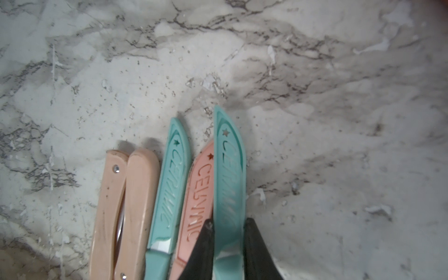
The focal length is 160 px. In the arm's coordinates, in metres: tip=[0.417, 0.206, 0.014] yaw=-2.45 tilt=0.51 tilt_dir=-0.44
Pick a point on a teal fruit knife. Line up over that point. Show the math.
Teal fruit knife: at (229, 181)
Where the gripper would land: (226, 228)
Error right in the image: about 0.003 m
Error up in the image: about 0.029 m
Image right, in the arm's axes = (cos(yaw), sin(yaw)) = (cos(-2.45), sin(-2.45)) = (-0.770, -0.638)
Image up, in the arm's axes = (-sin(yaw), cos(yaw)) = (0.638, -0.770)
Move = error right * image right + error up * image up = 0.003 * (-0.770, -0.638) + 0.029 * (0.638, -0.770) = (0.016, -0.024) m
Goal = tip + move = (0.417, 0.206) + (0.016, -0.024) = (0.433, 0.182) m
Length of the move = sqrt(0.016^2 + (-0.024)^2) = 0.029 m
Lined up to begin with (within 0.02 m)? 0.029 >= 0.02, so no
